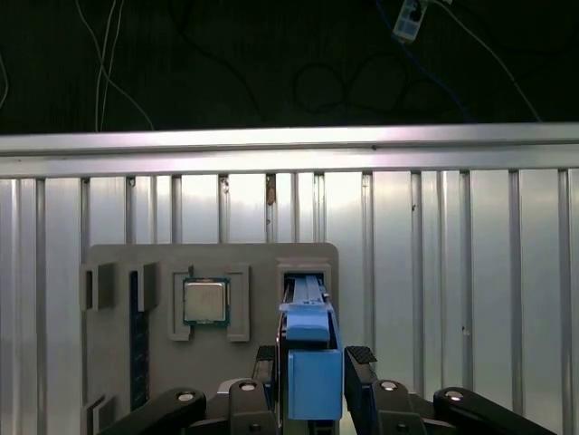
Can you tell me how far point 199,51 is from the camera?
1.138 m

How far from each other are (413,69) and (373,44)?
0.148m

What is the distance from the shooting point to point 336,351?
5.43 inches

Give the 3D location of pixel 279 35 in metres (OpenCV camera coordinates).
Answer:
(-0.028, -0.590, 1.126)

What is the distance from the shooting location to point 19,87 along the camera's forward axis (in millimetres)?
1175

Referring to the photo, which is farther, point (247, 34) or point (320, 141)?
point (247, 34)

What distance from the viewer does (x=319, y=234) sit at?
29.9cm

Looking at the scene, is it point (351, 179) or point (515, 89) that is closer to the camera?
point (351, 179)

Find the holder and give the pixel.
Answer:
(118, 262)

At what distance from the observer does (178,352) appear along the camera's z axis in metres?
0.291

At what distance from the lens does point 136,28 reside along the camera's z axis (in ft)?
3.785

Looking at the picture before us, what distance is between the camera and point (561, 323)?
0.948 ft

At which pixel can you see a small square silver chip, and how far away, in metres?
[204,301], 0.278 metres

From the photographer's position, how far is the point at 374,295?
295 millimetres

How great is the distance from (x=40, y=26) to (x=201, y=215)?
132.2cm

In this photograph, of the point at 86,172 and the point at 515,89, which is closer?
the point at 86,172

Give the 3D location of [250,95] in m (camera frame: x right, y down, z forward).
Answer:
(-0.119, -0.399, 1.124)

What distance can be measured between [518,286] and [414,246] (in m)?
0.091

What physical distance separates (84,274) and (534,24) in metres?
1.401
